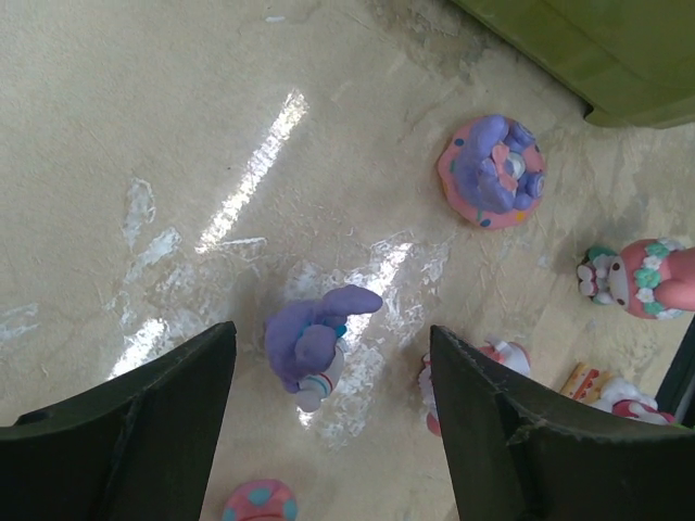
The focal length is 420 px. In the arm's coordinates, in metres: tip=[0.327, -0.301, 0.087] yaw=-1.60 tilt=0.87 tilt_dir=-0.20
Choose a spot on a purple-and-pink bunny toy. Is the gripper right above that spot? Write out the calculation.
Purple-and-pink bunny toy: pixel (302, 333)
Where the gripper would land: (329, 332)
Gap right in the image ≈ -0.009 m
Gap up in the image ≈ -0.001 m
Image right, in the arm's axes = (cos(yaw), sin(yaw)) = (cos(-1.60), sin(-1.60)) = (-0.029, -1.000)
Image up, in the arm's axes = (-sin(yaw), cos(yaw)) = (1.000, -0.029)
Move = gap right × image right + gap up × image up = -0.009 × (-0.029, -1.000) + (-0.001) × (1.000, -0.029) = (-0.001, 0.009) m
Target = tip + move = (0.327, -0.301) + (-0.001, 0.009) = (0.326, -0.292) m
Length of the move = √((-0.001)² + 0.009²) = 0.009 m
Lined up (within 0.02 m)? 0.009 < 0.02, so yes
